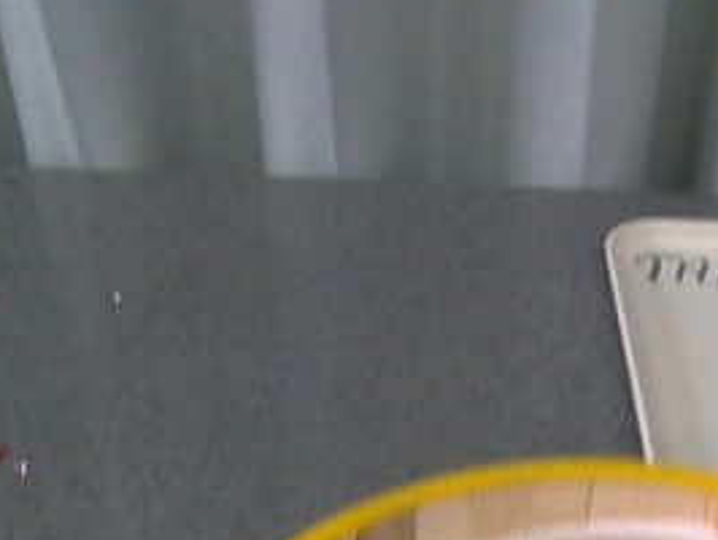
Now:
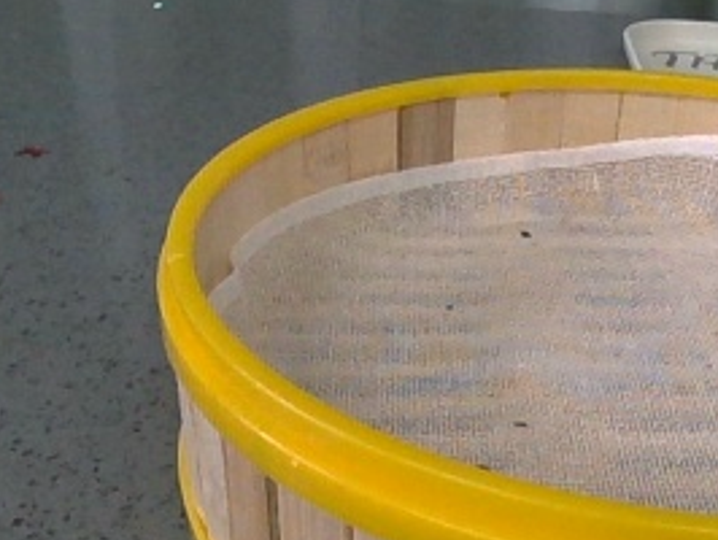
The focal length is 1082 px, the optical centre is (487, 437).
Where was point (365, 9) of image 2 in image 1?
[344, 197]
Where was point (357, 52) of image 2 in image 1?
[334, 268]
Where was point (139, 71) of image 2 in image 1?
[108, 313]
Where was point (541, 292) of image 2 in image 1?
out of view
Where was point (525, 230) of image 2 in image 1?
out of view
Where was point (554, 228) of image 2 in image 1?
out of view
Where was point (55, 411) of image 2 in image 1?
out of view
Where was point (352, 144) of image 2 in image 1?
out of view
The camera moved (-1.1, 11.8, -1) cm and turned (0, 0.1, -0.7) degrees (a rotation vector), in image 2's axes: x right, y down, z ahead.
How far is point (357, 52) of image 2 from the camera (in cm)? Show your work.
Match in image 1: (334, 268)
Lens distortion: small
Without the rotation = (334, 268) rotated by (0, -0.1, 0.7) degrees = (334, 266)
Disparity in y = 266 - 52 = 214 px
Pixels from centre = 266 - 437 = -171 px
Depth = (focal length · move down - pixels from centre · move ahead) / disparity = (1082 · 11.8 - (-171) · (-1)) / 214 = (12767.6 - 171) / 214 = 12596.6 / 214 = 58.9 cm
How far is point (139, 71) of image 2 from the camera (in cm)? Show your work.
Match in image 1: (108, 313)
Lens distortion: small
Without the rotation = (108, 313) rotated by (0, -0.1, 0.7) degrees = (107, 308)
Disparity in y = 308 - 71 = 237 px
Pixels from centre = 308 - 437 = -129 px
Depth = (focal length · move down - pixels from centre · move ahead) / disparity = (1082 · 11.8 - (-129) · (-1)) / 237 = (12767.6 - 129) / 237 = 12638.6 / 237 = 53.3 cm
